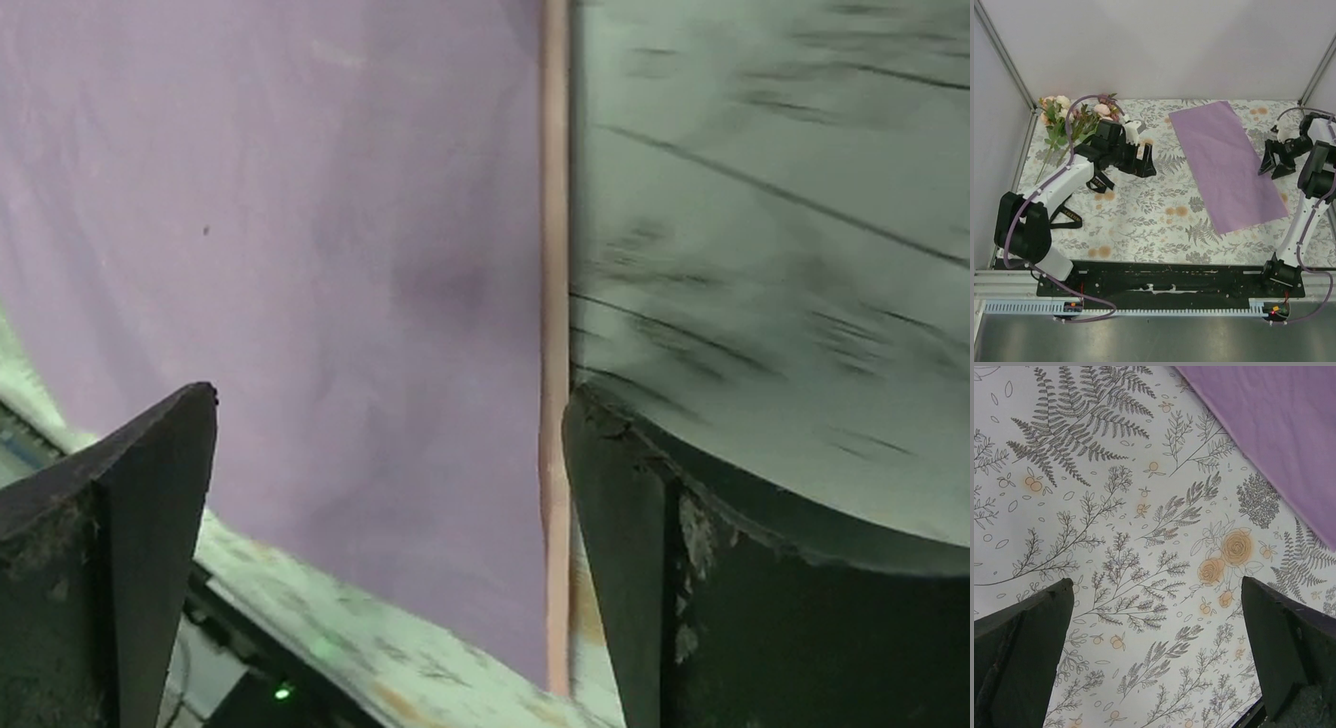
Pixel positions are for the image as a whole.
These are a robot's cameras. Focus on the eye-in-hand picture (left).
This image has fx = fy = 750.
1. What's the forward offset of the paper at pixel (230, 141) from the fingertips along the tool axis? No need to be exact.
Approx. 2 inches.
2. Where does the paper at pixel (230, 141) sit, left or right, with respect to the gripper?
Hmm, left.
